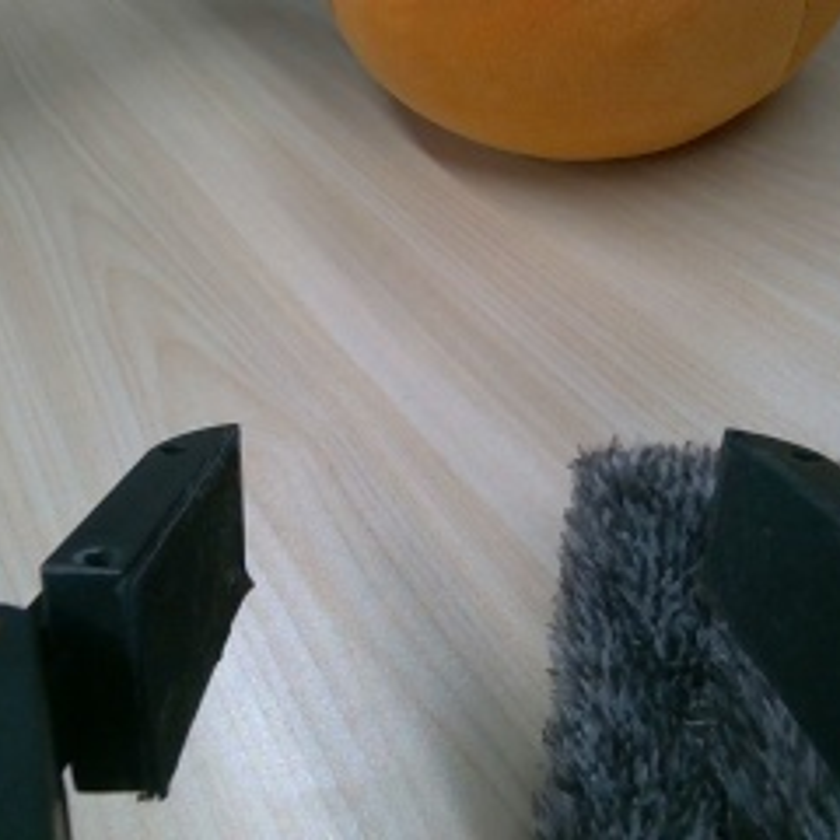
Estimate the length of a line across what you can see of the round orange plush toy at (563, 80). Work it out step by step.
Real size ~ 9.8 cm
Opposite edges: (376, 80), (785, 80)
Size in the image = 785 - 376 = 409 px
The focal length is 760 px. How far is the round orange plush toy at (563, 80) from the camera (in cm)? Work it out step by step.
Depth = focal length * real size / size in the image = 760 * 9.8 / 409 = 18.2 cm
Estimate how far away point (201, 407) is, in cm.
19.3
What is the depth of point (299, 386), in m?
0.189
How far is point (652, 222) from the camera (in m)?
0.188
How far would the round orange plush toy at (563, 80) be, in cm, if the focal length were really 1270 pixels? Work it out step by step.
Depth = focal length * real size / size in the image = 1270 * 9.8 / 409 = 30.4 cm
